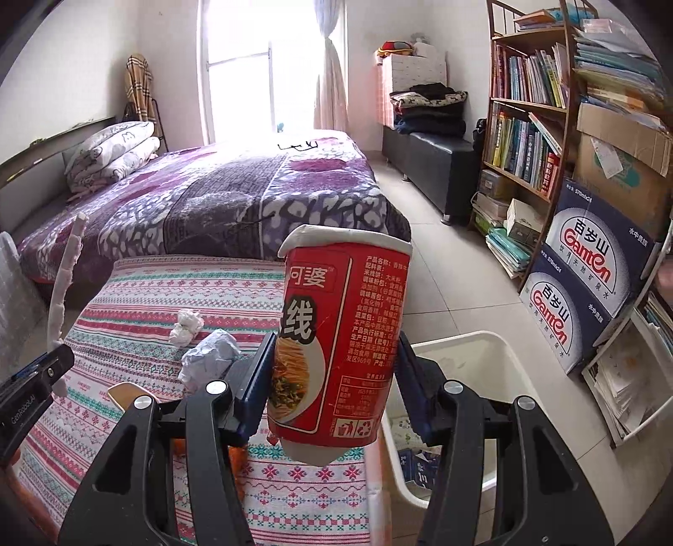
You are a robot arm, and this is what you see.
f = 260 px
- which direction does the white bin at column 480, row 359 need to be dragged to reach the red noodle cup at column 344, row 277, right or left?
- Left
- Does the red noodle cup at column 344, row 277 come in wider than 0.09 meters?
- No
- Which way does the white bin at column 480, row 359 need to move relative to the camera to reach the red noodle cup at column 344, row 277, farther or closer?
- Closer
